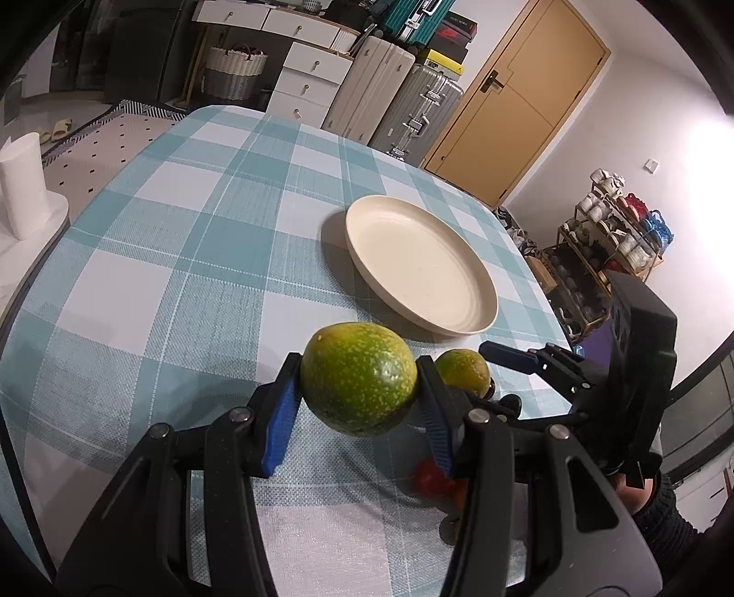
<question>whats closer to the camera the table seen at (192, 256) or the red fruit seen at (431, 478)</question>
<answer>the red fruit</answer>
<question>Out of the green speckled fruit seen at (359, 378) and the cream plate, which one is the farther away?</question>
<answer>the cream plate</answer>
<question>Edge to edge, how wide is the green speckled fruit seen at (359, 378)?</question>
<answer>about 46 millimetres</answer>
